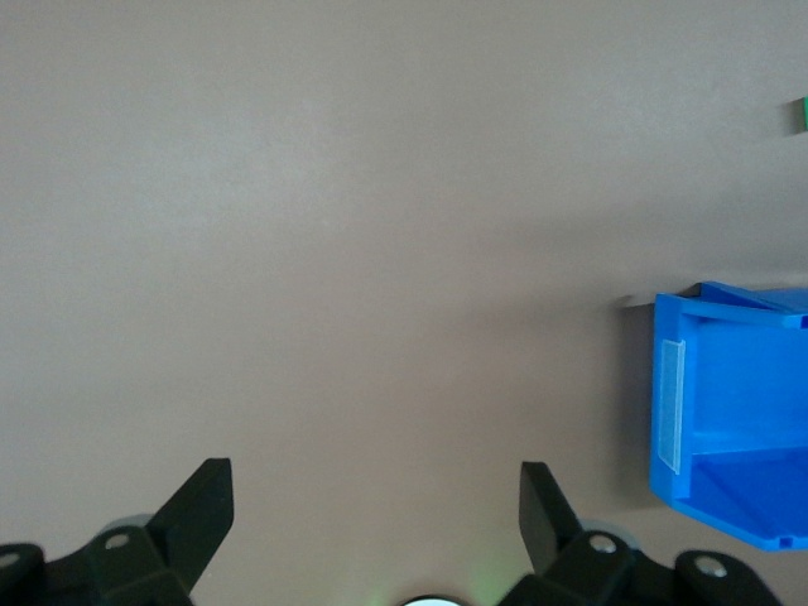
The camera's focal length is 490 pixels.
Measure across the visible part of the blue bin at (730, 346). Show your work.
Actual size: about 26.0 cm
Opposite edges: (729, 285), (729, 533)
Apparent size = 533 - 285 = 248 px
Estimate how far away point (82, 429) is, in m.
0.621
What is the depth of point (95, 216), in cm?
56.4
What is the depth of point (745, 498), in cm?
54.3
